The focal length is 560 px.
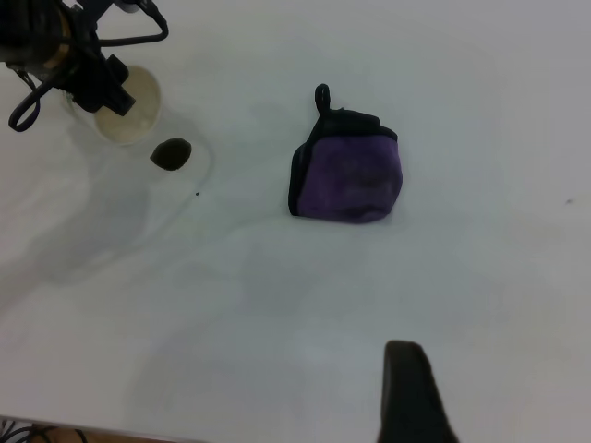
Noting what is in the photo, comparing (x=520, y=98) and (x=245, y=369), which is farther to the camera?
(x=520, y=98)

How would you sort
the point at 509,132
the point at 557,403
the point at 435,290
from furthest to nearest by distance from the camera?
the point at 509,132 → the point at 435,290 → the point at 557,403

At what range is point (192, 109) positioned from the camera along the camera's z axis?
0.65 m

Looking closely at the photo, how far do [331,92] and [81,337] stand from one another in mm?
370

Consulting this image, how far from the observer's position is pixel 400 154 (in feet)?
1.94

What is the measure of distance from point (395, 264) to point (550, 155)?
203mm

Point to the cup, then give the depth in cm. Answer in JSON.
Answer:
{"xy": [142, 116], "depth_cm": 61.3}

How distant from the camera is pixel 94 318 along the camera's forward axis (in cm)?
52.6

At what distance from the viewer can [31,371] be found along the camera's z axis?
50.6 cm

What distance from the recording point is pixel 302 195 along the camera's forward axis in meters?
0.56

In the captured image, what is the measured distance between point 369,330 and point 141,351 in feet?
0.67

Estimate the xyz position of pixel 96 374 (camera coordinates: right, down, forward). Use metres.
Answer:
(-0.171, 0.131, 0.499)

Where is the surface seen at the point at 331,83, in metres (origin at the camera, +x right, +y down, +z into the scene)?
(0.047, -0.165, 0.651)

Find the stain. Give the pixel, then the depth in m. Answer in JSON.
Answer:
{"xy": [173, 153], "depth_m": 0.619}

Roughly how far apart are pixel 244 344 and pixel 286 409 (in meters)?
0.07

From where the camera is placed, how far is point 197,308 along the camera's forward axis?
52.2 centimetres

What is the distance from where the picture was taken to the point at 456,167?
57.7cm

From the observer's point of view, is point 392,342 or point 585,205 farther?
point 585,205

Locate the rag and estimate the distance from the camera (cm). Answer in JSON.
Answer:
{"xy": [351, 176], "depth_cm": 56.0}

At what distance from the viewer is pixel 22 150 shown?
25.16 inches
